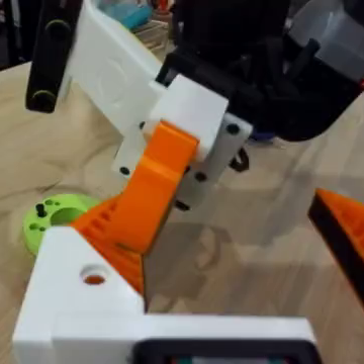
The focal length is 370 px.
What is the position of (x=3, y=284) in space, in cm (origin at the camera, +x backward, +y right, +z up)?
(-31.7, -16.1, -9.3)

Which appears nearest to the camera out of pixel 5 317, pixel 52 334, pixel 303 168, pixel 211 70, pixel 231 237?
pixel 52 334

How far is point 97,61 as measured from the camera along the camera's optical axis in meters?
0.27

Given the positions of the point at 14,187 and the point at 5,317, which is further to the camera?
the point at 14,187

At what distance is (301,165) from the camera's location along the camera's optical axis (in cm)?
56.0

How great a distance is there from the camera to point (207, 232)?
416mm

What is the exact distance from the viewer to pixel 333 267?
0.41 metres

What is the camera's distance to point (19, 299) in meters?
0.31

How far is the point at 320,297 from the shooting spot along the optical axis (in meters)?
0.37

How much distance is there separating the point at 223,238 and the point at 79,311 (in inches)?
13.14

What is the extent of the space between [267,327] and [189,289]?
0.905ft

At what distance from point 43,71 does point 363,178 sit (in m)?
0.47

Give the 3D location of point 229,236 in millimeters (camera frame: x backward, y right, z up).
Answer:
(-417, 51, -60)

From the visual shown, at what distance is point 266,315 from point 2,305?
0.23 meters

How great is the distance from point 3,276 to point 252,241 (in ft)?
0.85

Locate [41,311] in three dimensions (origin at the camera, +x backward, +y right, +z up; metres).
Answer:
(-0.090, -0.036, -0.033)

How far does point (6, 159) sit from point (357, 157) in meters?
0.52

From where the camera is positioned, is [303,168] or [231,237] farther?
[303,168]

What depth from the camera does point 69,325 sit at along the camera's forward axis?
0.08 m

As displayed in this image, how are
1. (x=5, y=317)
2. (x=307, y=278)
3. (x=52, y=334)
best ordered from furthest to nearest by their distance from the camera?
(x=307, y=278), (x=5, y=317), (x=52, y=334)

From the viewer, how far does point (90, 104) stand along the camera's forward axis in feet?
2.01

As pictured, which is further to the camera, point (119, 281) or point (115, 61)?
point (115, 61)

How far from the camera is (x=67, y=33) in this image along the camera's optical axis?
0.887 ft
